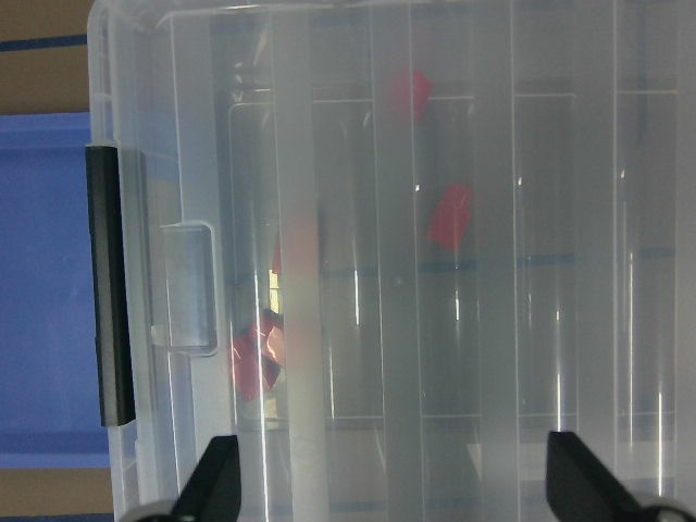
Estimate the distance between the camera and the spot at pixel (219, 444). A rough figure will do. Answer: 139 millimeters.
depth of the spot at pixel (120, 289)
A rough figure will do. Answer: 320 millimeters.
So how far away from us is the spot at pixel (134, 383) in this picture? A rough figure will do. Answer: 327 millimeters.
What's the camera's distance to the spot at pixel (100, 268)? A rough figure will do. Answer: 315 millimeters.
